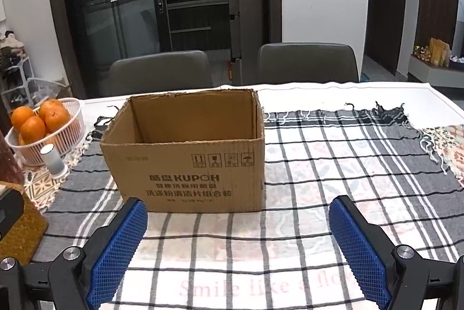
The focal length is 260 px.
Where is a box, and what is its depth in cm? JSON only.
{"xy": [185, 151], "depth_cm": 32.3}
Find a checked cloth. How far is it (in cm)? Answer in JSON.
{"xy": [252, 298], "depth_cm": 27.8}
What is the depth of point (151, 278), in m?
0.301
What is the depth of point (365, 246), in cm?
7.5
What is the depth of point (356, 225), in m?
0.086
